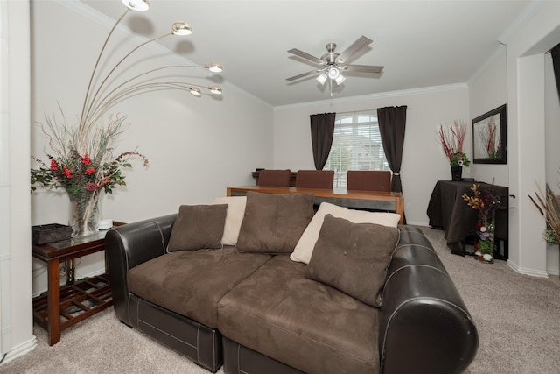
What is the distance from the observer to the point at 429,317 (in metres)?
0.81

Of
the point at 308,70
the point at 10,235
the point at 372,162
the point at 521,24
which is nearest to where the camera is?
the point at 10,235

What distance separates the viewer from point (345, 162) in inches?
195

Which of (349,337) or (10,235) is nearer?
(349,337)

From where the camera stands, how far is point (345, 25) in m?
2.39

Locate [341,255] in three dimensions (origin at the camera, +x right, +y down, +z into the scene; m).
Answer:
(0.36, 0.39, 1.30)

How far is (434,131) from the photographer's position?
4.23 m

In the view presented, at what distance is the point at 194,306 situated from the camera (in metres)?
1.28

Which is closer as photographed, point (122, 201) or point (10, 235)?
point (10, 235)

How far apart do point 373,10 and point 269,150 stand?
3564 mm

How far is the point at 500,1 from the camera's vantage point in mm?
2057

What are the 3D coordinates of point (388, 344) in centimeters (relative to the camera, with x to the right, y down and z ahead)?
(42, 61, 86)

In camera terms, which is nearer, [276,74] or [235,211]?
[235,211]

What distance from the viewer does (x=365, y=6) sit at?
2.12 meters

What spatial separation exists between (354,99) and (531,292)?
12.9 feet

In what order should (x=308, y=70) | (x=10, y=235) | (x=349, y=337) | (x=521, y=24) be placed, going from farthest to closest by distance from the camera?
(x=308, y=70) > (x=521, y=24) > (x=10, y=235) > (x=349, y=337)

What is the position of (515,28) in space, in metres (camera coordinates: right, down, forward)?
(2.52, -1.69, 2.40)

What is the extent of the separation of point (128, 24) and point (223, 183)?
240 centimetres

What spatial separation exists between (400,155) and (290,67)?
2.69 meters

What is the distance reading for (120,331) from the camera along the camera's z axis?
5.27ft

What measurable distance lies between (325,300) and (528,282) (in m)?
2.52

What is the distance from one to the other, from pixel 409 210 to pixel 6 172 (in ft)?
17.2

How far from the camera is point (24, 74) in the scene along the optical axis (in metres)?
1.39
